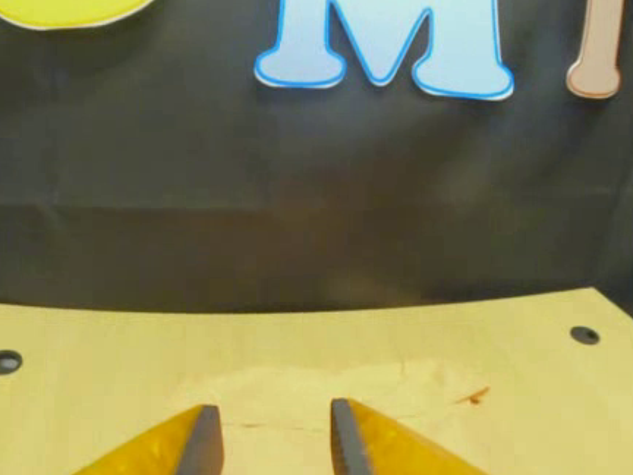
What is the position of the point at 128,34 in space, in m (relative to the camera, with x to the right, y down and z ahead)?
(-0.265, -0.326, 0.570)

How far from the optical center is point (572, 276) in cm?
89.7

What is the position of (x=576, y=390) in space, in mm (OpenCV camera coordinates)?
(384, 259, 581)

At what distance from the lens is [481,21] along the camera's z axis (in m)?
0.624

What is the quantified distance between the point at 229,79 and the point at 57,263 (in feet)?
1.401

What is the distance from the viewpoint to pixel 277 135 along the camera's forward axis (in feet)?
2.174

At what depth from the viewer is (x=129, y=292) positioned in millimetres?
717

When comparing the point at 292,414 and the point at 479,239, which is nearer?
the point at 292,414

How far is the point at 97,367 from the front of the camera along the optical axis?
0.564 meters

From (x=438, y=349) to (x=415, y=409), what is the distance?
0.158 m

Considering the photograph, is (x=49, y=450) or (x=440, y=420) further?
(x=440, y=420)

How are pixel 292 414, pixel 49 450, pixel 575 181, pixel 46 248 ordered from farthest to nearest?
pixel 575 181, pixel 46 248, pixel 292 414, pixel 49 450

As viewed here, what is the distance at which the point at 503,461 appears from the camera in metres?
0.461

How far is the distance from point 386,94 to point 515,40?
0.247 m

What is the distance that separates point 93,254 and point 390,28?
0.600 meters

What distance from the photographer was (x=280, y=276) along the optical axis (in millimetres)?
757

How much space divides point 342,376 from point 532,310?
0.432 meters

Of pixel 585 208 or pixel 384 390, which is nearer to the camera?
pixel 384 390

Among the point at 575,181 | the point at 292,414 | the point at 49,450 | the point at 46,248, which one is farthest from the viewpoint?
the point at 575,181

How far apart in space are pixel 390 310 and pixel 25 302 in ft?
2.075

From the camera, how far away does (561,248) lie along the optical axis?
85.3 cm

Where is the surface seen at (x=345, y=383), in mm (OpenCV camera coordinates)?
(39, 216, 586)

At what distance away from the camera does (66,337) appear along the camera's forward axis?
2.000 ft
